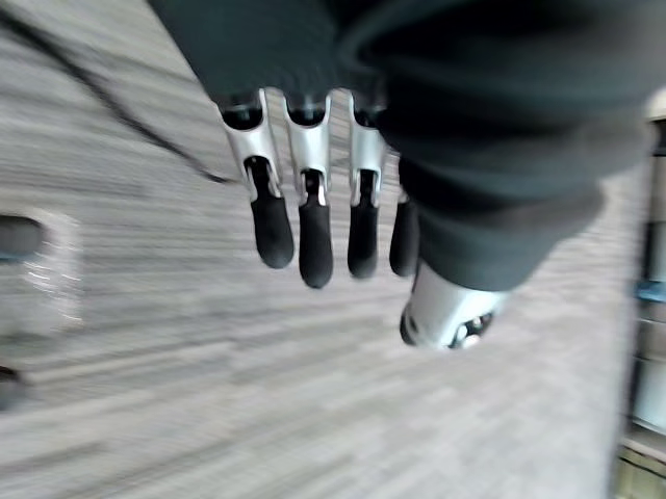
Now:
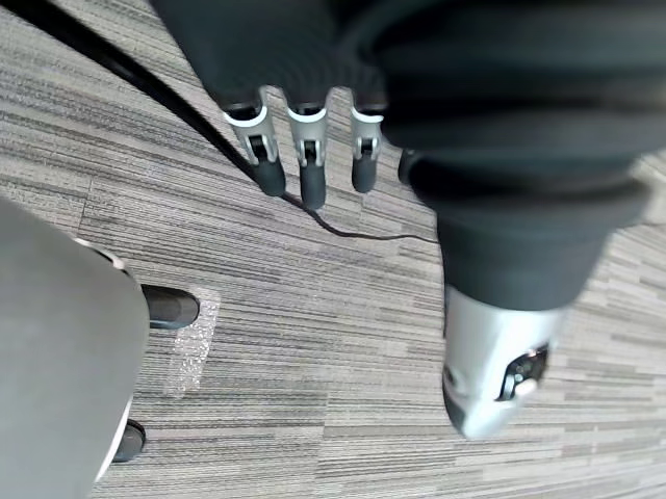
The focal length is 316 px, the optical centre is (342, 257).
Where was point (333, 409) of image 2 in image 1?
[241, 323]
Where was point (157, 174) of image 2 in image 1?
out of view
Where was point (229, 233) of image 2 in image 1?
[66, 140]
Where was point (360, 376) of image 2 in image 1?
[263, 288]
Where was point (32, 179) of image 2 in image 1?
out of view
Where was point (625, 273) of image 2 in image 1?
hidden
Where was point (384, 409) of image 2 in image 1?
[292, 314]
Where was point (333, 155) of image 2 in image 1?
hidden
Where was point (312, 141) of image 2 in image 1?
moved
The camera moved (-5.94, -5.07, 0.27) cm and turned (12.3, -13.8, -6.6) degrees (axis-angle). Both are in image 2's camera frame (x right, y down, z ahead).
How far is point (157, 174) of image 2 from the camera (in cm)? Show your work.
Same point in image 1: out of view, so can't triangulate
Depth by eye ~ 52.9 cm
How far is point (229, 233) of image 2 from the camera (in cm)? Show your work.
Same point in image 1: (66, 140)
Lens distortion: small
Without the rotation = (66, 140) rotated by (-12.3, 13.8, 6.6) degrees = (197, 203)
Disparity in x = 197 - 229 = -32 px
Pixels from centre = 197 - 342 = -145 px
Depth = (focal length * move right - pixels from centre * move ahead) / disparity = (316 * (-5.94) - (-145) * 0.27) / (-32) = (-1877.04 - (-39.15)) / (-32) = -1837.89 / (-32) = 57.4 cm
